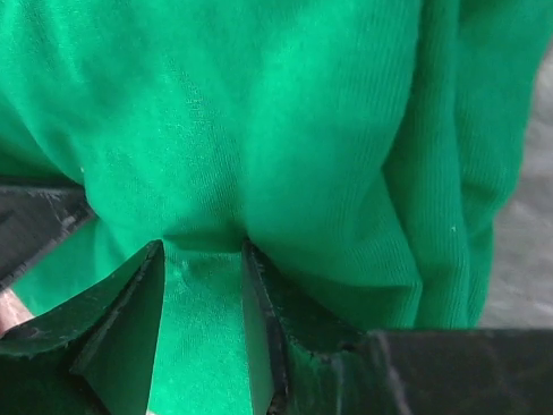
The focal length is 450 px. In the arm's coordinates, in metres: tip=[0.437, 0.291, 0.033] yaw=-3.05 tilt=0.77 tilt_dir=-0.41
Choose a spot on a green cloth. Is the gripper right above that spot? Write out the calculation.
Green cloth: pixel (275, 74)
Going straight down, the gripper lands at: (212, 244)
Gap right in the image ~ 0.025 m
Gap up in the image ~ 0.064 m
Image right, in the arm's axes = (cos(yaw), sin(yaw)) = (cos(-3.05), sin(-3.05)) = (-0.996, -0.091)
Image up, in the arm's axes = (-sin(yaw), cos(yaw)) = (0.091, -0.996)
Move = gap right * image right + gap up * image up = 0.025 * (-0.996, -0.091) + 0.064 * (0.091, -0.996) = (-0.019, -0.066) m
New position = tip + move = (0.437, 0.291) + (-0.019, -0.066) = (0.418, 0.225) m
Distance to move = sqrt((-0.019)**2 + (-0.066)**2) = 0.069 m
Lined up (within 0.02 m)? 0.069 >= 0.02, so no
